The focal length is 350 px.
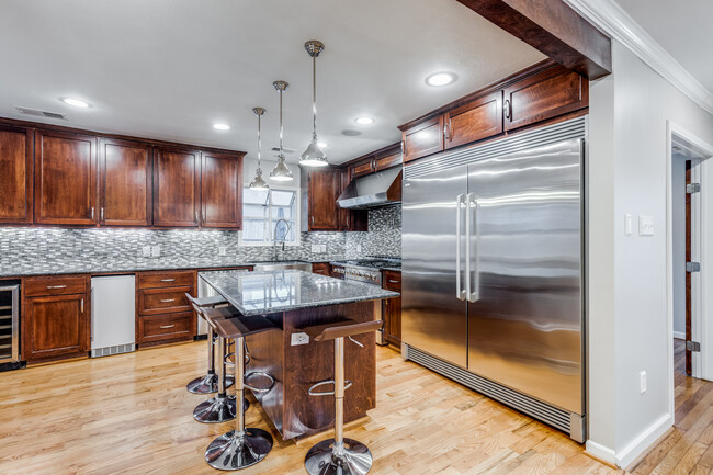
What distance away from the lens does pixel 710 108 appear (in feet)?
9.25

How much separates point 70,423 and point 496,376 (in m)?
2.99

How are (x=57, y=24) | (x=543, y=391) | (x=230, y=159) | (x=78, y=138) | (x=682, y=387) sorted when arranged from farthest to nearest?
(x=230, y=159) > (x=78, y=138) > (x=682, y=387) > (x=543, y=391) > (x=57, y=24)

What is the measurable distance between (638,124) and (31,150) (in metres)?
5.20

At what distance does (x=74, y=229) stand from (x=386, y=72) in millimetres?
3918

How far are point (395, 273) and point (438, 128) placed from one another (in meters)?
1.56

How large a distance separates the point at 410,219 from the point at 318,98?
4.58 feet

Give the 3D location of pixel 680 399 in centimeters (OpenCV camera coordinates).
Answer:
(250, 125, 271)

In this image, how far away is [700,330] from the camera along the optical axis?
3035 millimetres

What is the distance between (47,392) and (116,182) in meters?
2.22

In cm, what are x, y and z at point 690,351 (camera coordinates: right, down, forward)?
(296, 101, 312)

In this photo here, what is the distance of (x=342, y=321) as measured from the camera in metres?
2.17

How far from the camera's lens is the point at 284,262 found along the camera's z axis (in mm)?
5047

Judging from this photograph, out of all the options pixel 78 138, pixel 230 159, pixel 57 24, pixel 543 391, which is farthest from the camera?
pixel 230 159

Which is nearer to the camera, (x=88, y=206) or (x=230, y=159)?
(x=88, y=206)

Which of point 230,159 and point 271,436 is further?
point 230,159

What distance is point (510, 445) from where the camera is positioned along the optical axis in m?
2.12

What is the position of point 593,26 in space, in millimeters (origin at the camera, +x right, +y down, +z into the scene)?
(1239, -1098, 1835)

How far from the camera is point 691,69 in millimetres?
2367

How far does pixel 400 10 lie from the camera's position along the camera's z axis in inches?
70.7

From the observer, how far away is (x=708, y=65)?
2318 millimetres

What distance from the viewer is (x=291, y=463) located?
196 cm

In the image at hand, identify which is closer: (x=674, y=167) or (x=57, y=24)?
(x=57, y=24)
